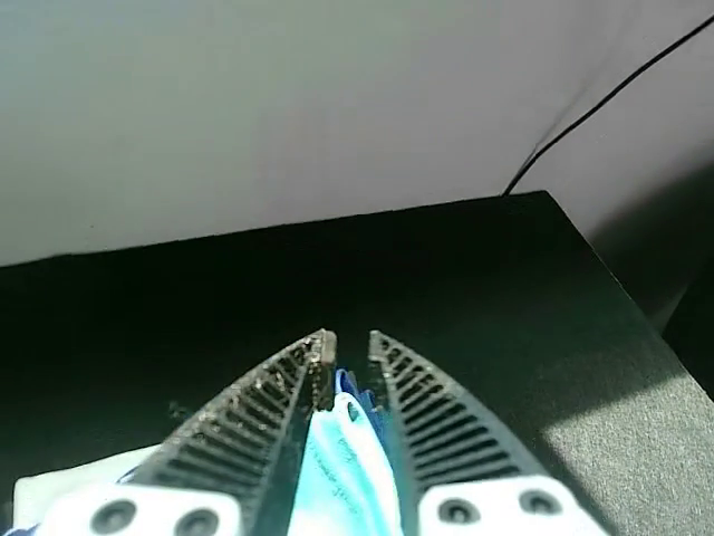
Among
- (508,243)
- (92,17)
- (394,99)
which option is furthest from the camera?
(508,243)

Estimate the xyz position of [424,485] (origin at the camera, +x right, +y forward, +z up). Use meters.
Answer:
(0.012, 0.085, -0.038)

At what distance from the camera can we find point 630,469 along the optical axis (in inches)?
12.40

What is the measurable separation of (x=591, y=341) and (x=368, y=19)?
10.57 inches

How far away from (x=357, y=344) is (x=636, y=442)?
0.621 feet

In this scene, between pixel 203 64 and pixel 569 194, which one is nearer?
pixel 203 64

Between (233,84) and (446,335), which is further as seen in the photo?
(446,335)

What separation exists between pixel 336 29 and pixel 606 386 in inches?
11.25

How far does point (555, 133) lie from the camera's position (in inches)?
14.92

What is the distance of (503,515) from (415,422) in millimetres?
25

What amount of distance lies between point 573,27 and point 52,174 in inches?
12.01

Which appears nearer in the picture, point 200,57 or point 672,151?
point 200,57

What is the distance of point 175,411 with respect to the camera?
0.290 metres

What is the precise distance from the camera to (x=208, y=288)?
343 mm

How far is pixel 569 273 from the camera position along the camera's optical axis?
0.404 meters

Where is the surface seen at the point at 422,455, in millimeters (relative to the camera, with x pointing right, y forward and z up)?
(13, 91, -35)

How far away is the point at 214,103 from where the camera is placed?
26.7 centimetres

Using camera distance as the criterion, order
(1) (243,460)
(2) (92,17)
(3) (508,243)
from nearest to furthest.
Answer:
(1) (243,460) < (2) (92,17) < (3) (508,243)

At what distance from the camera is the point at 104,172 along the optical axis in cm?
28.7

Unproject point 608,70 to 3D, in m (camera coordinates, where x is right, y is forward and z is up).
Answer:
(0.169, 0.336, 0.124)

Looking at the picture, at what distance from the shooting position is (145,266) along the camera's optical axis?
0.345m

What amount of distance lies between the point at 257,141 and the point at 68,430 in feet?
0.625

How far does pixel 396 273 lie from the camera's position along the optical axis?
37.6 centimetres
